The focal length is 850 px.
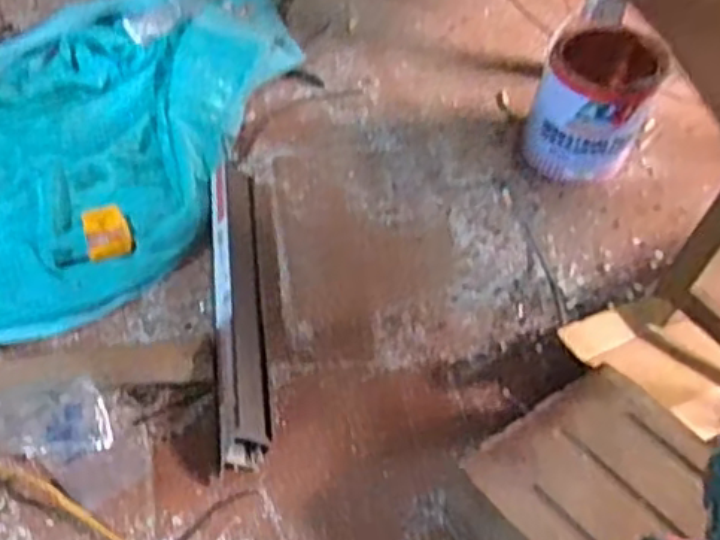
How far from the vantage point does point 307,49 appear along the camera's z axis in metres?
1.561

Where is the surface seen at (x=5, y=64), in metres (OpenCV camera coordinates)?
(-0.614, -0.355, 1.415)

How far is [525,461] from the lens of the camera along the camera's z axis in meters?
0.951

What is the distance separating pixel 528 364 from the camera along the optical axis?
3.861 feet

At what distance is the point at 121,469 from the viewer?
1.004 m

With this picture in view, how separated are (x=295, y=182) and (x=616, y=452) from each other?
0.628 m

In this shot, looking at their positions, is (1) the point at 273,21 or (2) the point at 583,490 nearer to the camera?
(2) the point at 583,490

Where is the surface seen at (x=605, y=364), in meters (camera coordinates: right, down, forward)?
(0.286, 0.114, 1.052)

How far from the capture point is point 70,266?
3.824 feet

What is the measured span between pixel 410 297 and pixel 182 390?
1.156 feet

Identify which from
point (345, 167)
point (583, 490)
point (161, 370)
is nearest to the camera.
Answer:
point (583, 490)

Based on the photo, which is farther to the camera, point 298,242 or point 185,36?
point 185,36

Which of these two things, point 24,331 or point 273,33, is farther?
point 273,33

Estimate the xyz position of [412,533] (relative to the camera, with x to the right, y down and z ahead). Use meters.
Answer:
(0.060, 0.314, 1.011)

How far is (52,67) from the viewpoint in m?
1.425

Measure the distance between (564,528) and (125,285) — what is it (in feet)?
2.116

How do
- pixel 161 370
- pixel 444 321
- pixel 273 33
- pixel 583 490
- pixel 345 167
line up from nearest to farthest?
pixel 583 490 < pixel 161 370 < pixel 444 321 < pixel 345 167 < pixel 273 33

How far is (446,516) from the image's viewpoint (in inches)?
40.13

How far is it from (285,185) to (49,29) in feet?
1.826

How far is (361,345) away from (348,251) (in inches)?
6.33

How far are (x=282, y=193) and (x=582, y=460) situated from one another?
60.8cm

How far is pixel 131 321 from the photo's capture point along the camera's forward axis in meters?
1.134

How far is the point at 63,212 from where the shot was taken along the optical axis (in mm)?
1210
